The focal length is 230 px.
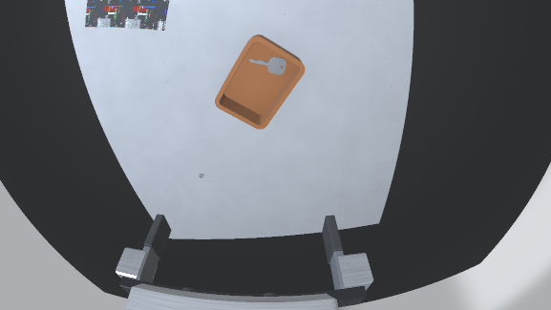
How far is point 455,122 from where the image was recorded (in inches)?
53.36

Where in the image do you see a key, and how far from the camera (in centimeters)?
(273,65), 33.7 centimeters

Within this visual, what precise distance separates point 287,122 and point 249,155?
10.2 centimetres

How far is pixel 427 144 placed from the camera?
4.817ft

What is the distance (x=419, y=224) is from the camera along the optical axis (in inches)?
80.33

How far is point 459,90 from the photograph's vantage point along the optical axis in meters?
1.21

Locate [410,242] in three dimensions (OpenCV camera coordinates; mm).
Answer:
(1610, 1045, 2238)

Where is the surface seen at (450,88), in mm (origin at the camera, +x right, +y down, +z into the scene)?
(1220, -470, 1207)

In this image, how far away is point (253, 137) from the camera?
1.373ft

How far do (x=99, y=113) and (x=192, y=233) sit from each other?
1.310 feet

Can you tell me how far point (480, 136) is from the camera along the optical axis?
142.2 cm

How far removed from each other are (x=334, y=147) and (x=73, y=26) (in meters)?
0.59

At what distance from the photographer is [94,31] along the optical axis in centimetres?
27.9

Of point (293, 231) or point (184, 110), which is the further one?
point (293, 231)

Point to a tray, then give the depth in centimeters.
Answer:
(258, 83), 35.7 centimeters

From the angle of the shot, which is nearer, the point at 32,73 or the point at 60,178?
the point at 32,73

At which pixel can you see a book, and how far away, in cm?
(128, 8), 26.2 cm

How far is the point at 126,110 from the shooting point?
37.6 centimetres

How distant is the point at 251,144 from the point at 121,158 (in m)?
0.31

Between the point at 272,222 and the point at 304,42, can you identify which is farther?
the point at 272,222
